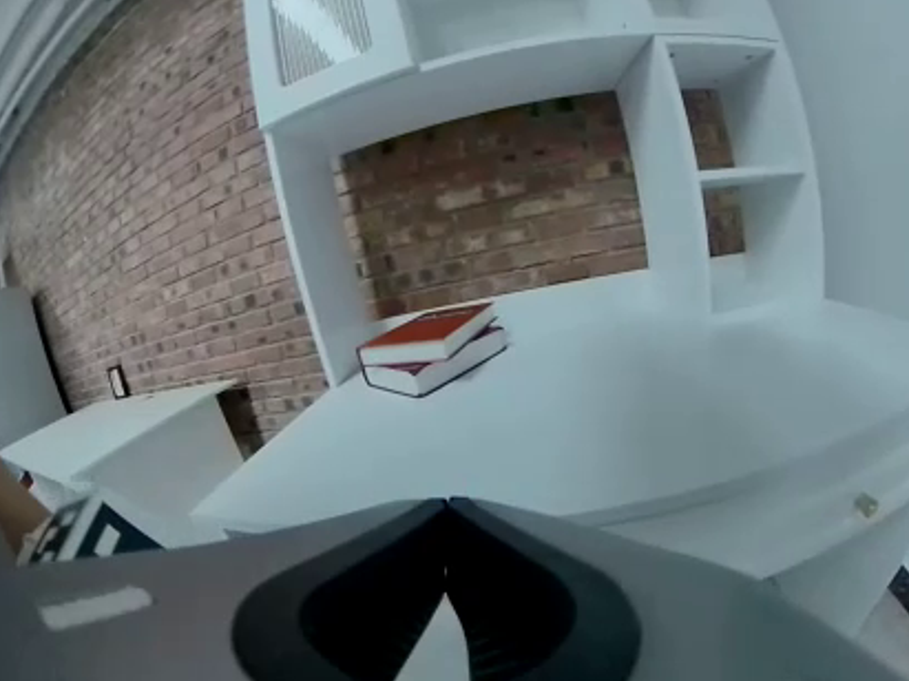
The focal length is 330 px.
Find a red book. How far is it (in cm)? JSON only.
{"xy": [396, 376], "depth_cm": 50.8}
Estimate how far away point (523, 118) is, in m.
0.720
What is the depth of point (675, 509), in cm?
20.8
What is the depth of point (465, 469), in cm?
30.0
